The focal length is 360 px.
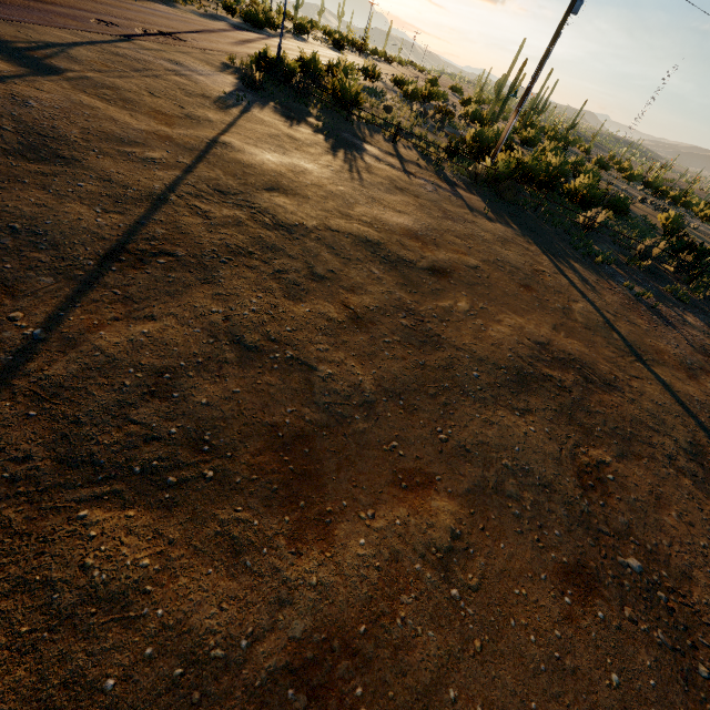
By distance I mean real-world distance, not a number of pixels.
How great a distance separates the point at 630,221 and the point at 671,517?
2587cm

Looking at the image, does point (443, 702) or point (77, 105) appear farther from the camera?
point (77, 105)

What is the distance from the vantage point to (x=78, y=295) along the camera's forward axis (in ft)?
14.0

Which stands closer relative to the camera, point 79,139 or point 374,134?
point 79,139

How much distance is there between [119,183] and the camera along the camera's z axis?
6219 mm

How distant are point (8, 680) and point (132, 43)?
19.4m

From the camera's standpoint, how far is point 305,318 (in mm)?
5312

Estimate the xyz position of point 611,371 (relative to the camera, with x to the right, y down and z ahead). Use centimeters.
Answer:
(531, 33, 734)

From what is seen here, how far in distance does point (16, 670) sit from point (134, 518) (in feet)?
3.17

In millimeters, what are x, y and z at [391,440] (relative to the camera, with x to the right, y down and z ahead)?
(434, 1036, 4277)

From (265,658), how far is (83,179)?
732cm

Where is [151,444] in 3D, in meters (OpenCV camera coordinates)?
(-1.90, 0.83, 3.32)

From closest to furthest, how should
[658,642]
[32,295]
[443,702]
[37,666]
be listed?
[37,666]
[443,702]
[658,642]
[32,295]

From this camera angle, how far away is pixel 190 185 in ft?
22.9

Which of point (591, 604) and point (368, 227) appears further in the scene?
point (368, 227)

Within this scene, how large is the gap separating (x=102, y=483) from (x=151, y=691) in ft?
5.02

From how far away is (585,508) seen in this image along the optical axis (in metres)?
4.45

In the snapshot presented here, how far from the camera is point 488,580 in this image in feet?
11.3

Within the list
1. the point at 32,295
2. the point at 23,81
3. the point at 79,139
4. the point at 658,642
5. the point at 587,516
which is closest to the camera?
the point at 658,642

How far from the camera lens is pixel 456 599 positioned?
3.21 meters

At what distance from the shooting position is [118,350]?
389 centimetres

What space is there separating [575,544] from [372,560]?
8.21ft

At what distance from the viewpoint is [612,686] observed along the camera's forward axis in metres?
3.12
